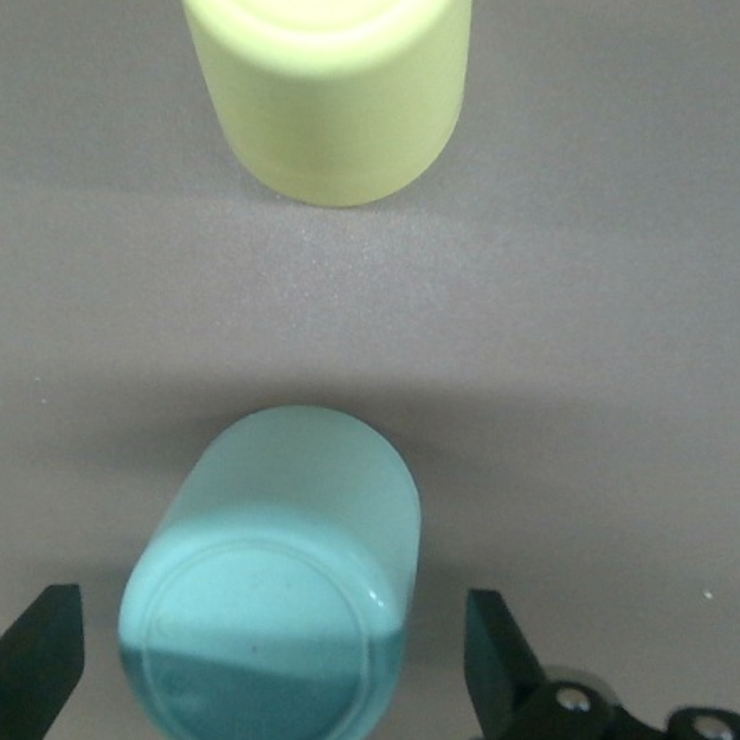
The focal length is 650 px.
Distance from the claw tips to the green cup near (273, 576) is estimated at 1.9 inches.
